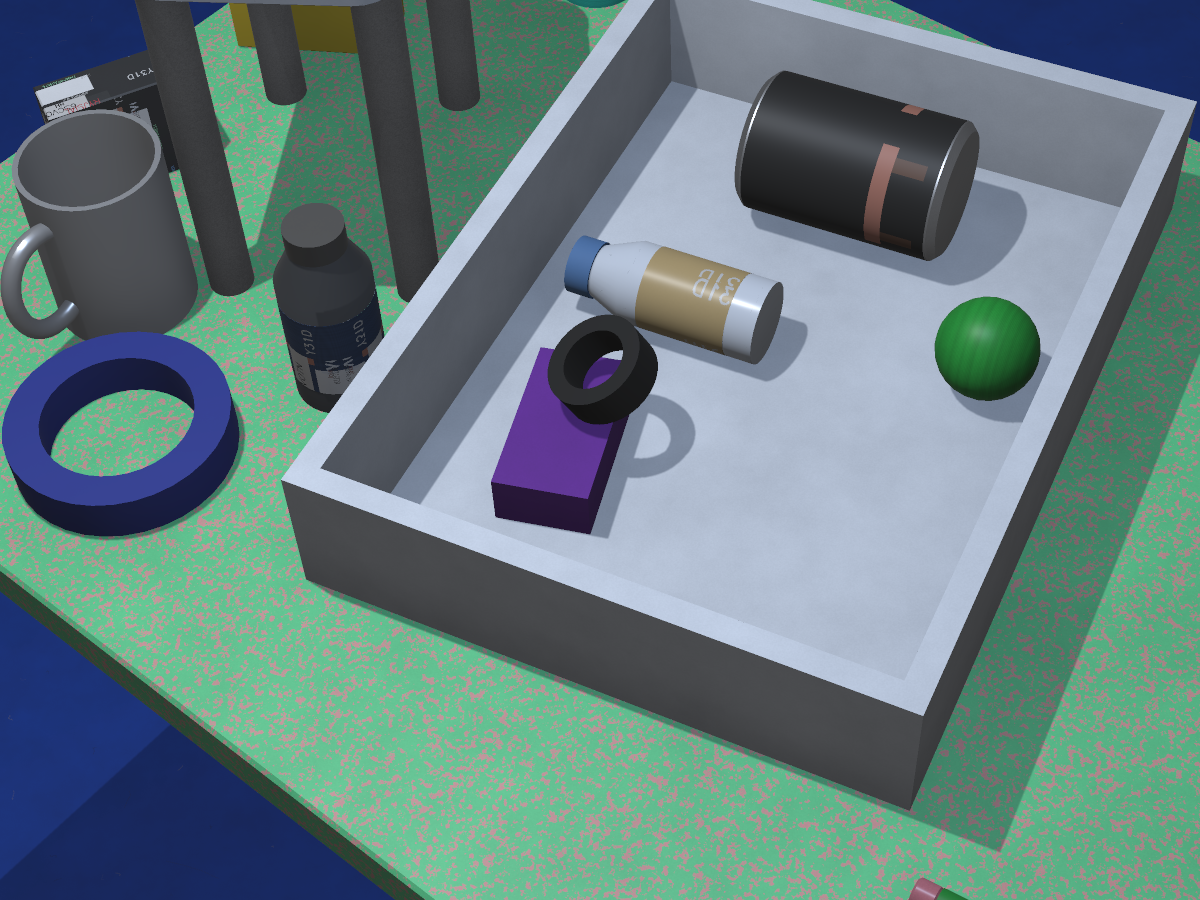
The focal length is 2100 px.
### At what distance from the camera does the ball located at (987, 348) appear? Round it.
100 centimeters

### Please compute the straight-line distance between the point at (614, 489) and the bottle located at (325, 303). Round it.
16 centimeters

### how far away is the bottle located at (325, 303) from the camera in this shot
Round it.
99 centimeters

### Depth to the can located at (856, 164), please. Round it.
105 centimeters

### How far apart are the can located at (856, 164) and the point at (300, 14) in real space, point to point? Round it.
36 centimeters

